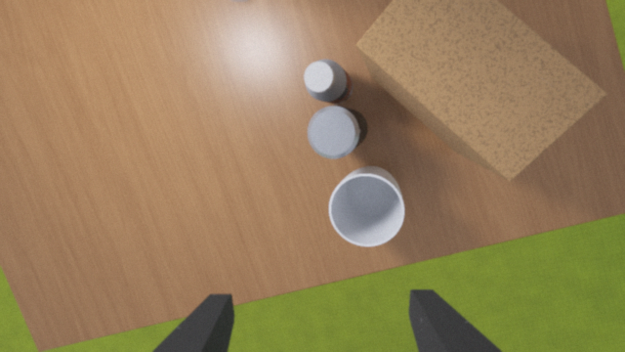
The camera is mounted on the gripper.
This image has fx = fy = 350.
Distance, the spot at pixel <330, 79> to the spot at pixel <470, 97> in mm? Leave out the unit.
155

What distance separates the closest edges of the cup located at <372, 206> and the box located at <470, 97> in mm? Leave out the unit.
71

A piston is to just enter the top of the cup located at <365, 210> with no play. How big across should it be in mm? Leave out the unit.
77

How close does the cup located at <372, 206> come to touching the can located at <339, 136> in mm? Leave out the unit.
24

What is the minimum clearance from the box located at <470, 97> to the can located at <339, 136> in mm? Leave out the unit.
43

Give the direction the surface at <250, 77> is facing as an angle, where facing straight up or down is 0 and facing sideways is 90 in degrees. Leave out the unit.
0

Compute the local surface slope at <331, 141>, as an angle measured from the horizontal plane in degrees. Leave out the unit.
0

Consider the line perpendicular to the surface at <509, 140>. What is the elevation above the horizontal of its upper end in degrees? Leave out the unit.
90

